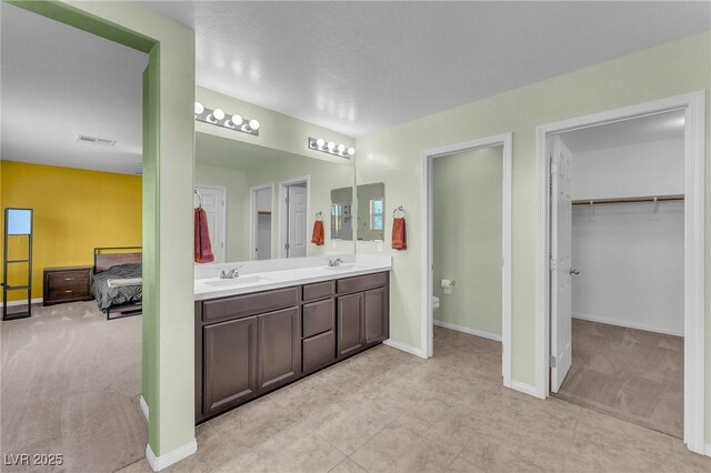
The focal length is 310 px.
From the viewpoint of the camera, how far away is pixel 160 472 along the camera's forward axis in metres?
1.64

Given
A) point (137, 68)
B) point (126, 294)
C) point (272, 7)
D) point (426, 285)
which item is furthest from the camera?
point (126, 294)

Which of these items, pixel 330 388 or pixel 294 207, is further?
pixel 294 207

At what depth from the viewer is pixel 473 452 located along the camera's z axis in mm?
1784

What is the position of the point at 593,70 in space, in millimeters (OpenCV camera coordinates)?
(1666, -1161, 2145)

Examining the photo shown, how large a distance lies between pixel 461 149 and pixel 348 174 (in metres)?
1.38

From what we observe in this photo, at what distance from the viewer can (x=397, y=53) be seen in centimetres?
202

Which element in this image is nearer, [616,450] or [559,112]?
[616,450]

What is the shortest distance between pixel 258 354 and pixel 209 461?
2.25 feet

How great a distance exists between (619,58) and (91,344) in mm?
5481

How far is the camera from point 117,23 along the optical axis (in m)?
1.51

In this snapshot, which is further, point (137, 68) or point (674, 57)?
point (137, 68)

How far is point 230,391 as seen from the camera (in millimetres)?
2125

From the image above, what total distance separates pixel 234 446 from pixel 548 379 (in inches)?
90.6

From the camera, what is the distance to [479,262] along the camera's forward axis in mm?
3797

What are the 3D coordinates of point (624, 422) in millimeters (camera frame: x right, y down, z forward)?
(1803, 1245, 2053)

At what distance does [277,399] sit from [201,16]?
2524 millimetres

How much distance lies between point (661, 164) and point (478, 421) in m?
4.05

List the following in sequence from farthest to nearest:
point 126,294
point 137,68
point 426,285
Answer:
point 126,294, point 426,285, point 137,68

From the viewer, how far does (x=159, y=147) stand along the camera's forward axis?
1645mm

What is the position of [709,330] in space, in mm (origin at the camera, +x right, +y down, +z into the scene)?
(2056, 545, 1782)

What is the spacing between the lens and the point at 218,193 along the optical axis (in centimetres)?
260

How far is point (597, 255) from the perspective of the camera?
166 inches
